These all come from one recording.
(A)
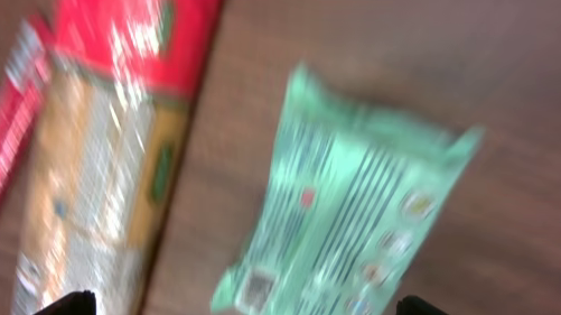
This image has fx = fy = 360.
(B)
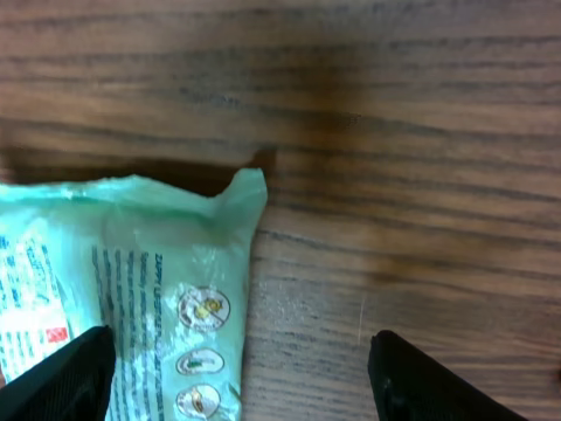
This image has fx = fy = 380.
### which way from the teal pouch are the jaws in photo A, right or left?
Left.

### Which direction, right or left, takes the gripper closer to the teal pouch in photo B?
Left.

